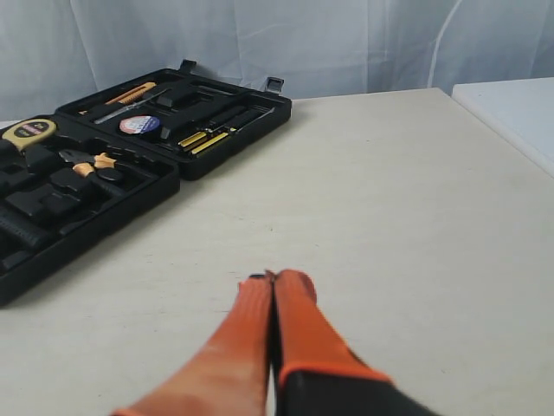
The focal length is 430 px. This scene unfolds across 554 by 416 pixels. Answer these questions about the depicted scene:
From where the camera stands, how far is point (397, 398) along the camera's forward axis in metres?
0.064

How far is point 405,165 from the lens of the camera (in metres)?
0.501

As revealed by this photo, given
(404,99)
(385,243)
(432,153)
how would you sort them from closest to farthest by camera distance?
(385,243)
(432,153)
(404,99)

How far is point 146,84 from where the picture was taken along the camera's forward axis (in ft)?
2.266

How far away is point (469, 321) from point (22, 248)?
367 mm

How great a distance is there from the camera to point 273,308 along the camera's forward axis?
0.311 ft

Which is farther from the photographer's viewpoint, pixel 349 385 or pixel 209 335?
pixel 209 335

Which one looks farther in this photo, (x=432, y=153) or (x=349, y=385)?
(x=432, y=153)

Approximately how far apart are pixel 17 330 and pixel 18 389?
5.2cm

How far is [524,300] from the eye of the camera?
332 millimetres

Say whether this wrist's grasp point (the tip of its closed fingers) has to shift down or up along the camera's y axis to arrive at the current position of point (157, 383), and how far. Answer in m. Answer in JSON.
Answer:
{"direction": "down", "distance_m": 0.095}

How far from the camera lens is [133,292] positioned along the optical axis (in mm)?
348

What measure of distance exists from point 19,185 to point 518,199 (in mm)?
520

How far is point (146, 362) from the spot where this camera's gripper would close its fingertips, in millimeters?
213

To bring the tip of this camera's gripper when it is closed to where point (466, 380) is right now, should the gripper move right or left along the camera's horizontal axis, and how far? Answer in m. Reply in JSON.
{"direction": "right", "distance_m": 0.124}

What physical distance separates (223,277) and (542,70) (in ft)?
2.341

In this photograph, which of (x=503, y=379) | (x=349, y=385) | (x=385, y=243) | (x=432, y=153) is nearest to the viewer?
(x=349, y=385)

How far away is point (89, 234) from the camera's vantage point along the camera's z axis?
0.382m

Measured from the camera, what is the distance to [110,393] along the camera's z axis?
27.7 cm

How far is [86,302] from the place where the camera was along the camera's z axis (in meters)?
0.340

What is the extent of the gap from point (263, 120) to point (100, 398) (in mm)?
388

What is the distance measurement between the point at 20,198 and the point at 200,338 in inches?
9.74

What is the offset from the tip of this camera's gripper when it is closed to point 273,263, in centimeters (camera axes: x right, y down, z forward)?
(-0.1, 3.2, 25.0)

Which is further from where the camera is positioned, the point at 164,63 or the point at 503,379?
the point at 164,63

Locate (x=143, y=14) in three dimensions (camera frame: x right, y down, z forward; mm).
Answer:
(-206, -275, 674)

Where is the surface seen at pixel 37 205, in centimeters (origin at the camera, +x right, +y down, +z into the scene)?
(-22.7, 1.5, 41.2)

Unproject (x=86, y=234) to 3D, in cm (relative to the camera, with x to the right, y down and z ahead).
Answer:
(-16.7, 3.9, 37.9)
